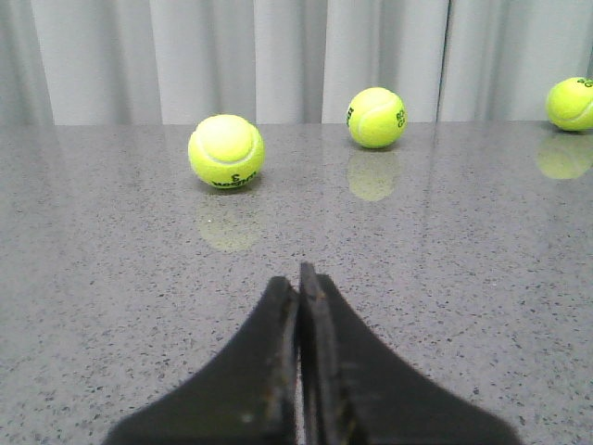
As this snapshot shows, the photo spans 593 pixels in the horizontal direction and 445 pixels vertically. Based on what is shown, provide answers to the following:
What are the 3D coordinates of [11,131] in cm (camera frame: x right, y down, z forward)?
(-41.7, -10.3, 66.8)

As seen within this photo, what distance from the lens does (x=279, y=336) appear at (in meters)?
0.087

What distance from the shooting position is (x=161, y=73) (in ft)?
2.080

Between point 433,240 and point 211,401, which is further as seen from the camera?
point 433,240

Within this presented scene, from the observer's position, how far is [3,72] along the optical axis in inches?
25.27

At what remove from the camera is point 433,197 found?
0.397 meters

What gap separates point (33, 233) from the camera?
0.360 m

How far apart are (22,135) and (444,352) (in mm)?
642

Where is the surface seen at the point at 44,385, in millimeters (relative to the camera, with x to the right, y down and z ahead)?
(-118, 86, 214)

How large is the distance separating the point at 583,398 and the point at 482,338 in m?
0.049

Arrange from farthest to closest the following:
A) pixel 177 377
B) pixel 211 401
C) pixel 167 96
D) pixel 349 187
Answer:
1. pixel 167 96
2. pixel 349 187
3. pixel 177 377
4. pixel 211 401

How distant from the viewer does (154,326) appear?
0.249m

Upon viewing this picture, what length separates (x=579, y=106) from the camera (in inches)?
21.90

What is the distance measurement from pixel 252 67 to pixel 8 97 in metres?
0.356

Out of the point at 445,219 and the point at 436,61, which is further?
the point at 436,61

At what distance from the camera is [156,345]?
9.30 inches

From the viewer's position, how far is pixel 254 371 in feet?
0.241

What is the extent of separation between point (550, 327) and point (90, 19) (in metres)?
0.628

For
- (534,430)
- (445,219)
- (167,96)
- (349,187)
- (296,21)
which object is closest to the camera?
(534,430)

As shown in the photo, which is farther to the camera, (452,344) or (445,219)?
(445,219)

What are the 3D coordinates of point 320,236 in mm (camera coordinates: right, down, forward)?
(17, 26, 338)

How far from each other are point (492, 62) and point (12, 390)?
2.129ft

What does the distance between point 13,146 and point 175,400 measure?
63.7cm
